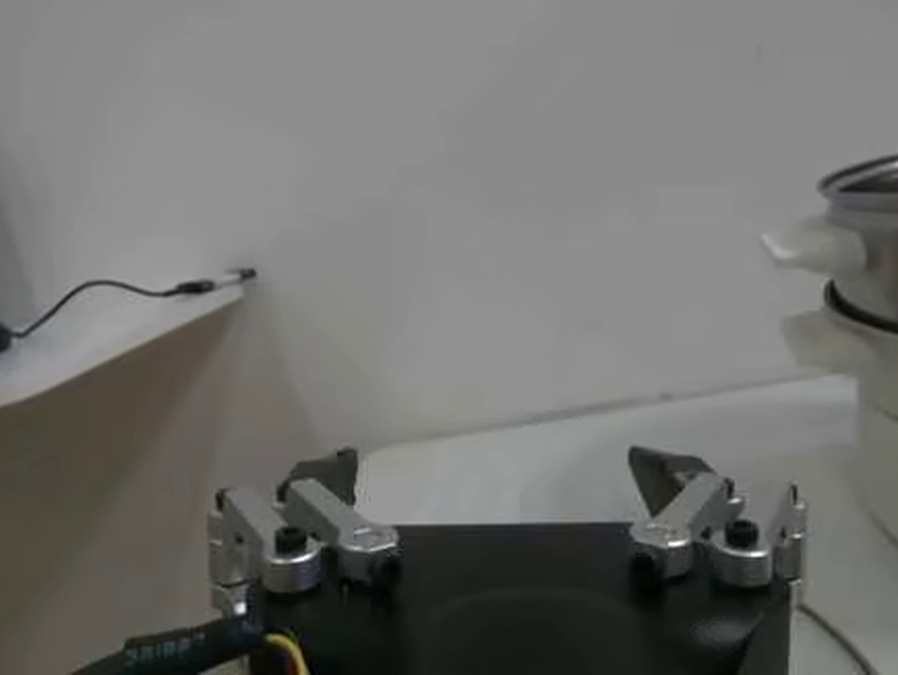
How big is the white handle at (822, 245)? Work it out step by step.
True size ≈ 6.3 cm
Endpoints: (764, 235), (866, 253)
Size in the image = √((866 − 764)² + (253 − 235)²) = 104 px
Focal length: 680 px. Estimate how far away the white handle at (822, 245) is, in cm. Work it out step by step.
Depth = focal length × true size / size in the image = 680 × 6.3 / 104 = 41.2 cm
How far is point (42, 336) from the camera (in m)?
0.586
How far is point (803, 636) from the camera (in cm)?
35.9
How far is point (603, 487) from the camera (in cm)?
56.0
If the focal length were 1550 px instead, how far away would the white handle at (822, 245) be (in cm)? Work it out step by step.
Depth = focal length × true size / size in the image = 1550 × 6.3 / 104 = 93.9 cm
